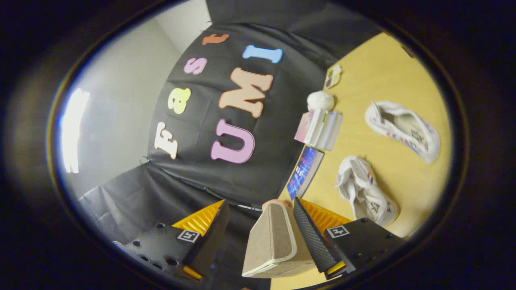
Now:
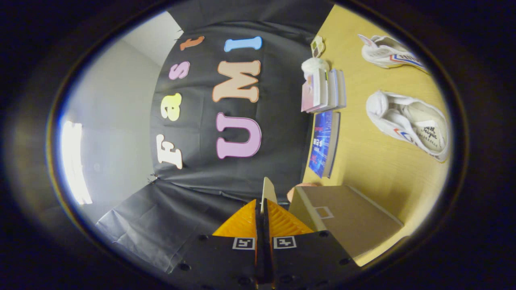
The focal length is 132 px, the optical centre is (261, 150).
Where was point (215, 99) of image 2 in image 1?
[221, 105]
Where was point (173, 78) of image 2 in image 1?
[187, 72]
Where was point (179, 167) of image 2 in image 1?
[173, 157]
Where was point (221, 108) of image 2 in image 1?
[224, 115]
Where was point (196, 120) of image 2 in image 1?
[199, 119]
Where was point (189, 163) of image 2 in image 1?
[182, 156]
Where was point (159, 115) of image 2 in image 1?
[165, 104]
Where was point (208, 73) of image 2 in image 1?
[221, 76]
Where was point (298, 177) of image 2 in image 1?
[277, 192]
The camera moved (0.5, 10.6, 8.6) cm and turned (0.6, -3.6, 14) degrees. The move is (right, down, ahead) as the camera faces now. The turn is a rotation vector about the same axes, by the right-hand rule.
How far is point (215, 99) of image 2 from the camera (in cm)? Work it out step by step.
Match in image 1: (221, 105)
Lens distortion: too large to triangulate
Estimated depth ≈ 81.0 cm
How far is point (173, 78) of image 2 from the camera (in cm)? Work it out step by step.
Match in image 1: (187, 72)
Lens distortion: too large to triangulate
Estimated depth ≈ 78.5 cm
